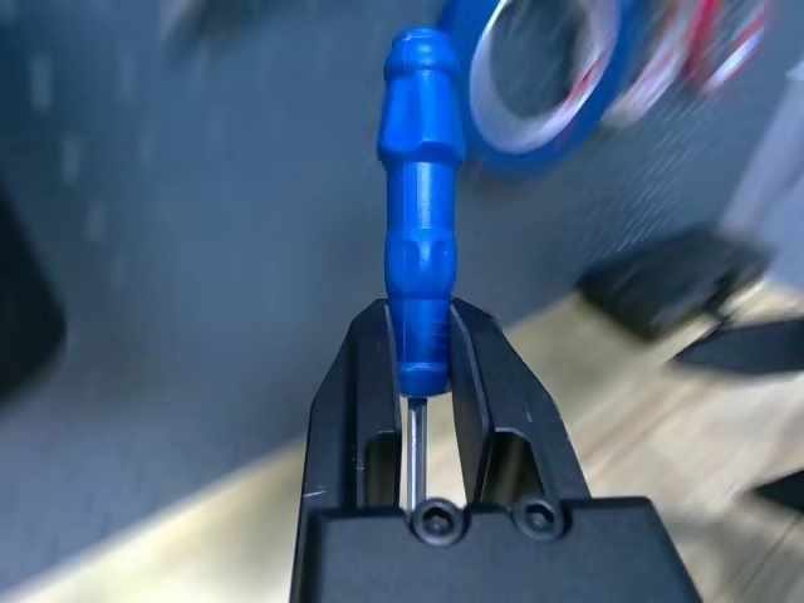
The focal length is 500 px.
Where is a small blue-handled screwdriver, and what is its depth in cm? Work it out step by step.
Position in the image: (422, 189)
Edge pixels: (386, 268), (456, 268)
Span in the image = 456 − 386 = 70 px
True span ≈ 1.7 cm
Depth = focal length × true span ÷ span in the image = 500 × 1.7 ÷ 70 = 12.1 cm
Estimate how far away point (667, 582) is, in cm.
5.6
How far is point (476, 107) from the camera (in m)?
0.272
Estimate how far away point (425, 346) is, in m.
0.118
